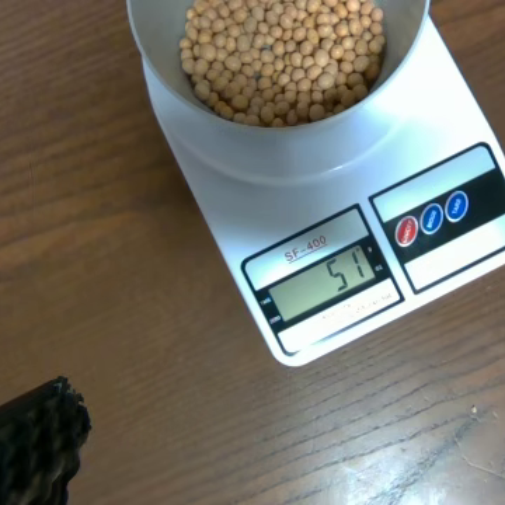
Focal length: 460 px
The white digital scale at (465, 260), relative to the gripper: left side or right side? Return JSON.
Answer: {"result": "right"}
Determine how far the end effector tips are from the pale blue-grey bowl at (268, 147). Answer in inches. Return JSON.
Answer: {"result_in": 5.5}
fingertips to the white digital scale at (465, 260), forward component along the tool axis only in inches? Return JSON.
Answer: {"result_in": 5.4}
